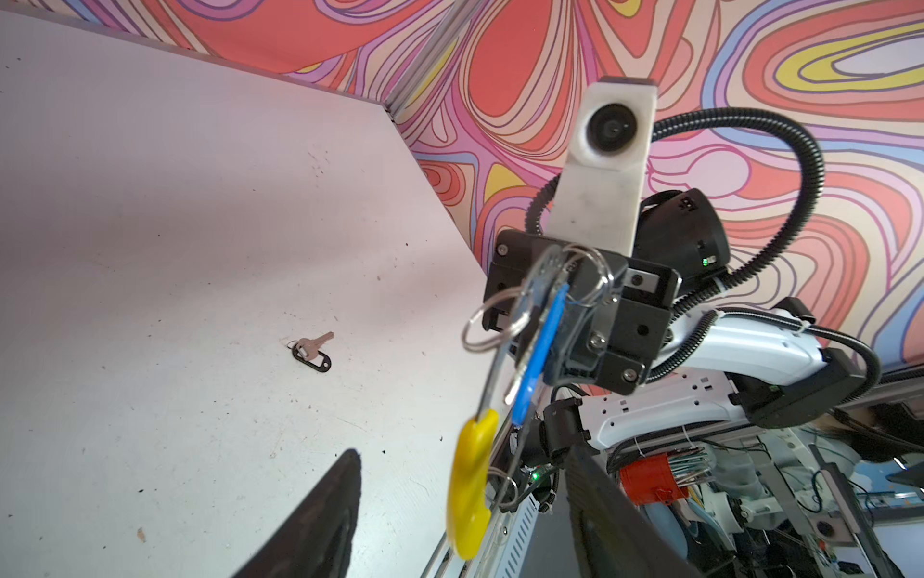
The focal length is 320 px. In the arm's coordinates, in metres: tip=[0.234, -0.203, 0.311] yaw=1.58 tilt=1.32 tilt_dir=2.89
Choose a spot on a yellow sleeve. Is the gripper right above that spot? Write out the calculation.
Yellow sleeve: pixel (469, 480)
Where the gripper would land: (462, 471)
Error right in the image ≈ -0.003 m
Error up in the image ≈ -0.004 m
Image right, in the arm's axes = (cos(yaw), sin(yaw)) = (cos(1.58), sin(1.58)) = (-0.009, 1.000)
Image up, in the arm's axes = (-sin(yaw), cos(yaw)) = (-1.000, -0.009)
Move = error right × image right + error up × image up = -0.003 × (-0.009, 1.000) + (-0.004) × (-1.000, -0.009) = (0.004, -0.003) m
New position = tip + move = (0.234, -0.203) + (0.004, -0.003) = (0.238, -0.206) m
Length of the move = √(0.004² + (-0.003)²) = 0.005 m
Lined up (within 0.02 m)? 0.005 < 0.02, so yes
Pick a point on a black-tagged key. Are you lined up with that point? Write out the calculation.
Black-tagged key: pixel (312, 353)
Where the gripper would land: (462, 471)
Error right in the image ≈ 0.039 m (as if seen from straight overhead; perspective puts the point's pixel left of the landing spot)
Error up in the image ≈ 0.185 m
Image right, in the arm's axes = (cos(yaw), sin(yaw)) = (cos(1.58), sin(1.58)) = (-0.009, 1.000)
Image up, in the arm's axes = (-sin(yaw), cos(yaw)) = (-1.000, -0.009)
Move = error right × image right + error up × image up = 0.039 × (-0.009, 1.000) + 0.185 × (-1.000, -0.009) = (-0.185, 0.037) m
New position = tip + move = (0.234, -0.203) + (-0.185, 0.037) = (0.049, -0.166) m
Length of the move = √((-0.185)² + 0.037²) = 0.189 m
Lined up (within 0.02 m)? 0.189 ≥ 0.02, so no
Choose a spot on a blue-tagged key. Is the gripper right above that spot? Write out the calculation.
Blue-tagged key: pixel (537, 350)
Where the gripper would land: (462, 471)
Error right in the image ≈ 0.007 m
Error up in the image ≈ 0.029 m
Image right, in the arm's axes = (cos(yaw), sin(yaw)) = (cos(1.58), sin(1.58)) = (-0.009, 1.000)
Image up, in the arm's axes = (-sin(yaw), cos(yaw)) = (-1.000, -0.009)
Move = error right × image right + error up × image up = 0.007 × (-0.009, 1.000) + 0.029 × (-1.000, -0.009) = (-0.029, 0.007) m
New position = tip + move = (0.234, -0.203) + (-0.029, 0.007) = (0.205, -0.196) m
Length of the move = √((-0.029)² + 0.007²) = 0.030 m
Lined up (within 0.02 m)? 0.030 ≥ 0.02, so no
